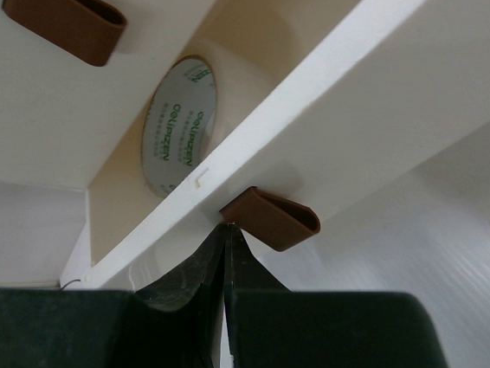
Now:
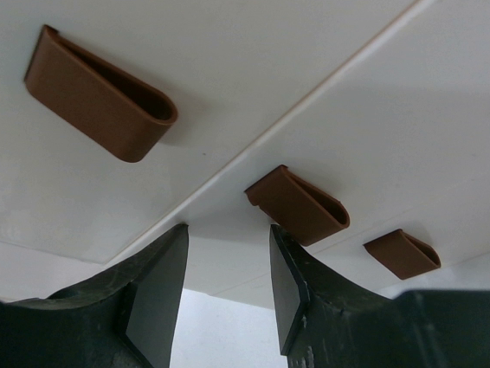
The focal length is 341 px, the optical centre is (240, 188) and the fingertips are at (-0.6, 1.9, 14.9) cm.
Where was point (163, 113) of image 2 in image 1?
[116, 19]
